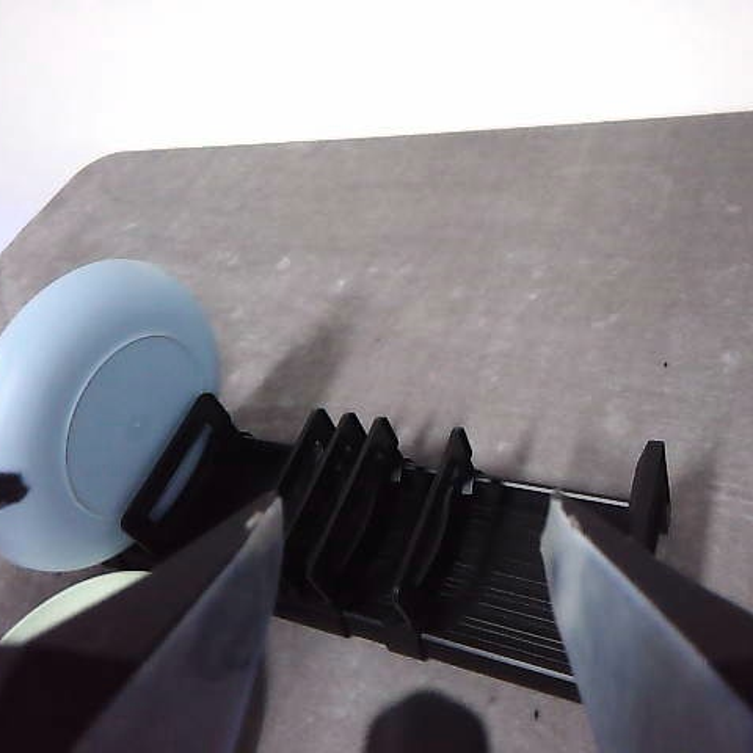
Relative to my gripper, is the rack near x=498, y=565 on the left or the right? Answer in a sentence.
Measured against the claw, the rack near x=498, y=565 lies right.
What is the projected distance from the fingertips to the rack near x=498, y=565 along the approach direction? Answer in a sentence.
The forward offset of the rack near x=498, y=565 from the gripper's fingertips along the gripper's pointing direction is 243mm.
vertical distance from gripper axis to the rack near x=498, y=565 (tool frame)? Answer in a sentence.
The up/down offset of the rack near x=498, y=565 from the tool axis, in the gripper frame, is 184mm down.
